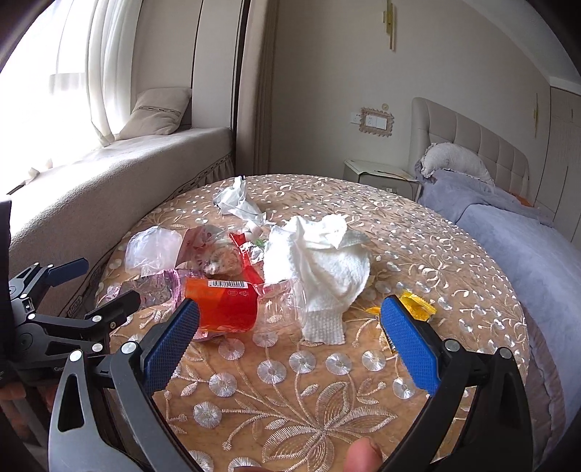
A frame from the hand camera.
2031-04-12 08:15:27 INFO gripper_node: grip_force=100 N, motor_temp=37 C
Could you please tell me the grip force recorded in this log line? 100 N
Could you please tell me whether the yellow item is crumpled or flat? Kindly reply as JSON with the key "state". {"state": "crumpled"}
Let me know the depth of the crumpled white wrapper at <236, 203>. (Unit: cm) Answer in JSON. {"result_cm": 40.2}
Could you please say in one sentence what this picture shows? Black gripper parts are seen around a patterned brown surface scattered with crumpled, colourful wrappers and white items, in a room with a bed and a cushioned window seat.
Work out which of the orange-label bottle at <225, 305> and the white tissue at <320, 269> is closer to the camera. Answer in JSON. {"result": "orange-label bottle"}
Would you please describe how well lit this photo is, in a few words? Bright and evenly lit
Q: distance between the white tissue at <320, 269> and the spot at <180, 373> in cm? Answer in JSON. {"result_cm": 17.4}
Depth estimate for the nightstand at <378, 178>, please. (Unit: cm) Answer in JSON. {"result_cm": 129.5}
